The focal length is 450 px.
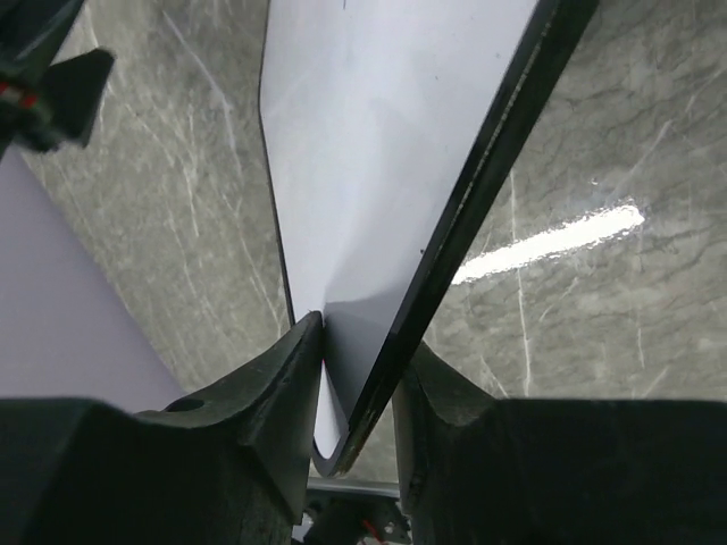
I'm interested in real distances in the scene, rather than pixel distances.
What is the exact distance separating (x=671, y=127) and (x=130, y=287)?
70.8 cm

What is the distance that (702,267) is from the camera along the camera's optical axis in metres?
0.252

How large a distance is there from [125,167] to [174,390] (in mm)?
413

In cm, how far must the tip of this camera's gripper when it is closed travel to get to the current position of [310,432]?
4.2

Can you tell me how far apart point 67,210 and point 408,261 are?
2.525ft

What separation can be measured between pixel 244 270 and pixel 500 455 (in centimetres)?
49.2

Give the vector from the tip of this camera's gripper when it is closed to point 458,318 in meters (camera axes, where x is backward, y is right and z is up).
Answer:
(-0.215, 0.076, -0.021)

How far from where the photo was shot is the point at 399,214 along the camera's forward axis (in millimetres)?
100

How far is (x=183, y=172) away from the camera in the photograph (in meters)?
0.478

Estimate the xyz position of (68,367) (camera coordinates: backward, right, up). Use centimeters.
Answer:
(-68.3, -46.9, -15.0)

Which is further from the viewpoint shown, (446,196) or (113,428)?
(446,196)

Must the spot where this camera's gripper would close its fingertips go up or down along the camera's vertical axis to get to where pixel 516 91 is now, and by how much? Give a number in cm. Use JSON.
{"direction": "up", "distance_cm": 4.5}

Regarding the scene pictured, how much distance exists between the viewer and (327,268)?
14.8 cm

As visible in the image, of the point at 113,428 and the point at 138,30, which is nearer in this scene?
the point at 113,428

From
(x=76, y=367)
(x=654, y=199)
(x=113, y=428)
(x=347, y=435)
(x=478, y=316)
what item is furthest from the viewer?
(x=76, y=367)

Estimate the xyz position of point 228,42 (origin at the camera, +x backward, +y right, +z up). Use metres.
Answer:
(-0.365, -0.118, 0.188)

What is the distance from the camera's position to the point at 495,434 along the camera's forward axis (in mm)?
32

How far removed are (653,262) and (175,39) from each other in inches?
16.62

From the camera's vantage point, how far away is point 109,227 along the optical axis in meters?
0.635

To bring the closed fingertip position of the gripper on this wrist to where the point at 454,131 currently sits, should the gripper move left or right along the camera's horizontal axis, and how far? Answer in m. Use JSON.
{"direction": "right", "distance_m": 0.020}

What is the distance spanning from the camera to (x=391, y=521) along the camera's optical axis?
0.557 metres

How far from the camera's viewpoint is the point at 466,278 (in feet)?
1.127

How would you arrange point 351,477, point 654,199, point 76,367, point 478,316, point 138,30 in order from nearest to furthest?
point 654,199 → point 478,316 → point 138,30 → point 351,477 → point 76,367

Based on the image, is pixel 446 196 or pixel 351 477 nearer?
pixel 446 196

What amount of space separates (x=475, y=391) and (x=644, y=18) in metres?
0.229

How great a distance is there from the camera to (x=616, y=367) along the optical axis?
0.308 meters

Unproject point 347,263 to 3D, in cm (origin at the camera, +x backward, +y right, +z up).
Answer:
(-13.1, -0.7, 0.2)
